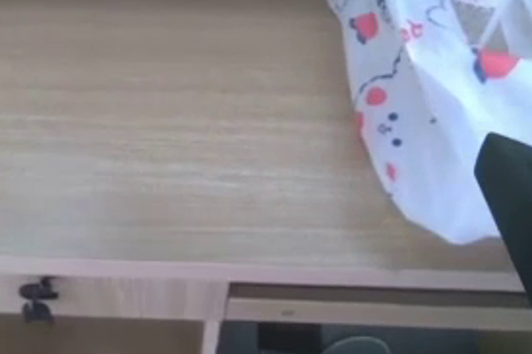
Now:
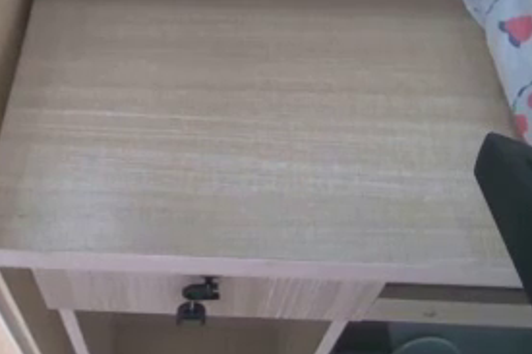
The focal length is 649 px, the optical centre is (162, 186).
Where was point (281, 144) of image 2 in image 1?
[122, 143]
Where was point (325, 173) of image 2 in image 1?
[162, 171]
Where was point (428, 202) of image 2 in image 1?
[261, 200]
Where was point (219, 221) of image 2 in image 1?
[48, 220]
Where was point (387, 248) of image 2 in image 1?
[212, 246]
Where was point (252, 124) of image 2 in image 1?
[96, 124]
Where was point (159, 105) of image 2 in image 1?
[7, 105]
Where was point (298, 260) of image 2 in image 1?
[121, 258]
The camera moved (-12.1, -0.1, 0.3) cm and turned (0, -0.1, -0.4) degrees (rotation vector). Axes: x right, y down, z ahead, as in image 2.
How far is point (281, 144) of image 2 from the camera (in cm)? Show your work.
In image 1: (122, 143)
Lens distortion: small
Without the rotation = (122, 143) rotated by (0, 0.1, 0.4) degrees = (123, 143)
Shift in x = 123 - 281 = -158 px
Pixels from centre = 123 - 162 = -39 px
Depth = (focal length * move right - pixels from centre * move ahead) / shift = (649 * (-12.1) - (-39) * 0.3) / (-158) = (-7852.9 - (-11.7)) / (-158) = -7841.2 / (-158) = 49.6 cm
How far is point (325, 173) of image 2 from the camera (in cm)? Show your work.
In image 1: (162, 171)
Lens distortion: small
Without the rotation = (162, 171) rotated by (0, 0.1, 0.4) degrees = (163, 171)
Shift in x = 163 - 325 = -162 px
Pixels from centre = 163 - 162 = 1 px
Depth = (focal length * move right - pixels from centre * move ahead) / shift = (649 * (-12.1) - 1 * 0.3) / (-162) = (-7852.9 - 0.3) / (-162) = -7853.2 / (-162) = 48.5 cm
